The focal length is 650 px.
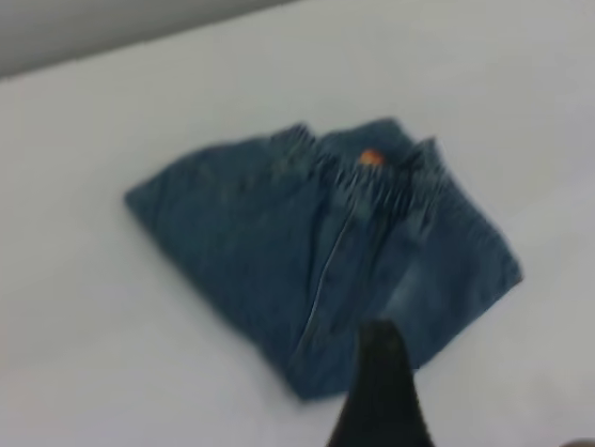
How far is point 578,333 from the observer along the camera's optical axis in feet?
2.124

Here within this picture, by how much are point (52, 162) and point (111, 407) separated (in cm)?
25.8

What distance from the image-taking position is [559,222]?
28.18 inches

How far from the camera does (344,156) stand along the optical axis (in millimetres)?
650

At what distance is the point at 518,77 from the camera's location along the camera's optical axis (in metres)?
0.822

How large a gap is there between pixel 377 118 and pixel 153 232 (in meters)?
0.302

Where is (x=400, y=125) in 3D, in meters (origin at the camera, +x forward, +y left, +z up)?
(0.741, -0.116, 0.111)

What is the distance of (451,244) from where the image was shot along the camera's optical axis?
2.102 feet

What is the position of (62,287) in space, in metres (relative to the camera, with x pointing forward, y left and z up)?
(0.581, 0.208, -0.056)

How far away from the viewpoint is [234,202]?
2.027ft

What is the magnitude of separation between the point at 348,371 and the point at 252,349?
8.7 centimetres

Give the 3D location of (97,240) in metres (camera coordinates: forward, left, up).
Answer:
(0.612, 0.187, -0.016)

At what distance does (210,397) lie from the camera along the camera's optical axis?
551mm

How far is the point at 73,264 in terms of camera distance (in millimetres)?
594

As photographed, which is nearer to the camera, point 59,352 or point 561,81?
point 59,352

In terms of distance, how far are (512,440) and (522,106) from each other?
40.4cm

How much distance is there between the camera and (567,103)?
2.659ft

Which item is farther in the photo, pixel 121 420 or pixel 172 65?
pixel 172 65

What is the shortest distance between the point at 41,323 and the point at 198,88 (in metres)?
0.315

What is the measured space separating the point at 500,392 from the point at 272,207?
0.268 m

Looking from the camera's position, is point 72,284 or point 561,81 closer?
point 72,284
